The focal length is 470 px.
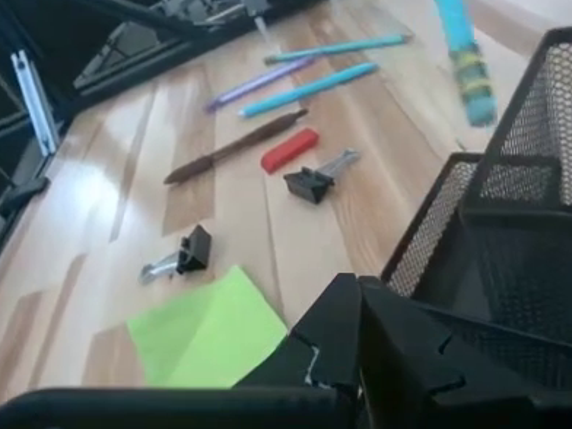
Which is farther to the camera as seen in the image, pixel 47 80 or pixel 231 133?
pixel 47 80

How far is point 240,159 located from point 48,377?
0.709 feet

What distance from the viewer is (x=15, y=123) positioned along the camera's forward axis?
2.461 ft

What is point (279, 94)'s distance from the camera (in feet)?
1.590

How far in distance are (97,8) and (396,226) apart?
1.855 feet

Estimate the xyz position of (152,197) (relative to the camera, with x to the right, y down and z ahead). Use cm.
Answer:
(-11.9, -1.5, 43.1)

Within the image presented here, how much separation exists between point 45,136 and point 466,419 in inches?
27.56

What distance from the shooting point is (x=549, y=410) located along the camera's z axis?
1.36 inches

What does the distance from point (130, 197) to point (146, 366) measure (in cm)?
21.4

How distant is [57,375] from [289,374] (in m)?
0.296

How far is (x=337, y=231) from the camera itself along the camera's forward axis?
0.295 metres

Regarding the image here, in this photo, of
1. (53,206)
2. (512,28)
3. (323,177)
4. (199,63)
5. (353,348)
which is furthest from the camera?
(199,63)

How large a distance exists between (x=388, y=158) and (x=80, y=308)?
0.246 m

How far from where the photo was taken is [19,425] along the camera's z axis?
0.036 m

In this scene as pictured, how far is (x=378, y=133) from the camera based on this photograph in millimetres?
356

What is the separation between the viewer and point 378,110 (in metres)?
0.381

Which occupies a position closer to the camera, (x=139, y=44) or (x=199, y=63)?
(x=199, y=63)

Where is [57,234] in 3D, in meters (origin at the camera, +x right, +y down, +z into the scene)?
(-0.214, 0.018, 0.456)

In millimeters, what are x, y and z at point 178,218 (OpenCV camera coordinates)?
(-86, 3, 386)

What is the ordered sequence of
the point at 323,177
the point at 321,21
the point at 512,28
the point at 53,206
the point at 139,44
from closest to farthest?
the point at 323,177, the point at 512,28, the point at 53,206, the point at 321,21, the point at 139,44

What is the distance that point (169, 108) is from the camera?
584 millimetres

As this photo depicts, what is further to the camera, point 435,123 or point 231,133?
point 231,133

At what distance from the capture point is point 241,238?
33.1cm
